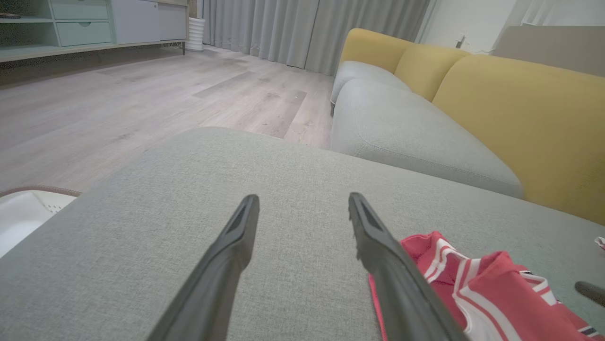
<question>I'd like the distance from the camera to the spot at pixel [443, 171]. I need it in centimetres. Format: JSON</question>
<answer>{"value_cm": 66.4}</answer>
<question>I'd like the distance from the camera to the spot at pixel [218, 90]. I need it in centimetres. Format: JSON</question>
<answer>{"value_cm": 181.8}</answer>
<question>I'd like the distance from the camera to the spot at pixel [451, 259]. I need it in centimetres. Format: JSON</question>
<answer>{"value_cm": 19.6}</answer>
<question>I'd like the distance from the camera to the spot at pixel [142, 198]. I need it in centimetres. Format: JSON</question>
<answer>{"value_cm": 27.2}</answer>
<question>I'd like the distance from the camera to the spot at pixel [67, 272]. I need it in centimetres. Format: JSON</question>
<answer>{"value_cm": 18.8}</answer>
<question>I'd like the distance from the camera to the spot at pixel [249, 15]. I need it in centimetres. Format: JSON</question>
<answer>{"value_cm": 328.4}</answer>
